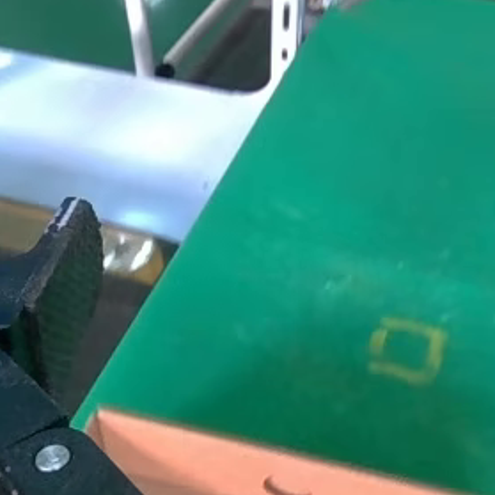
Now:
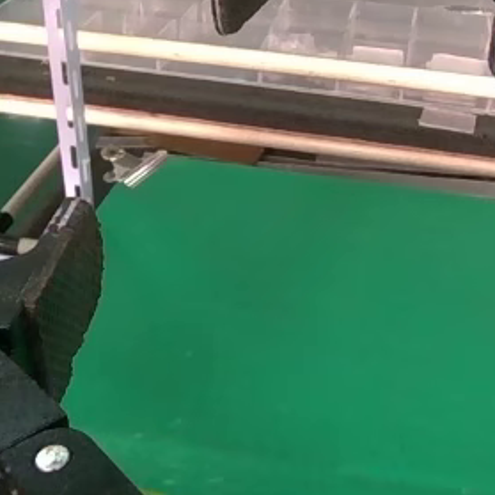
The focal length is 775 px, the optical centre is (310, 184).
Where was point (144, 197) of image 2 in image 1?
[357, 27]
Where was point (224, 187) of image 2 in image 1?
[454, 13]
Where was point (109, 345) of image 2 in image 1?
[349, 166]
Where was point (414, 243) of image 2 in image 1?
out of view
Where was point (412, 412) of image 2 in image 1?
out of view
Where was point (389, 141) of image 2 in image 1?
out of view
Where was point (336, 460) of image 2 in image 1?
out of view
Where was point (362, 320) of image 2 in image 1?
out of view
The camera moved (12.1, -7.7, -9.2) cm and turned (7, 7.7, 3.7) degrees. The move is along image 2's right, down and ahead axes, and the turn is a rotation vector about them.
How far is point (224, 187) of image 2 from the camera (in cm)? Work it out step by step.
In image 1: (454, 13)
Lens distortion: small
Without the rotation = (454, 13) rotated by (-7, -7.7, -3.7) degrees = (339, 107)
Parallax in x = 339 − 224 = 115 px
Pixels from centre = 339 − 310 = 29 px
Depth = (focal length × move right − pixels from centre × move ahead) ÷ parallax = (775 × 12.1 − 29 × (-9.2)) ÷ 115 = (9377.5 − (-266.8)) ÷ 115 = 9644.3 ÷ 115 = 83.9 cm
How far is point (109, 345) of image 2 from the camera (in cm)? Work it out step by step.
In image 1: (349, 166)
Lens distortion: small
Without the rotation = (349, 166) rotated by (-7, -7.7, -3.7) degrees = (246, 262)
Parallax in x = 246 − 109 = 137 px
Pixels from centre = 246 − 310 = -64 px
Depth = (focal length × move right − pixels from centre × move ahead) ÷ parallax = (775 × 12.1 − (-64) × (-9.2)) ÷ 137 = (9377.5 − 588.8) ÷ 137 = 8788.7 ÷ 137 = 64.2 cm
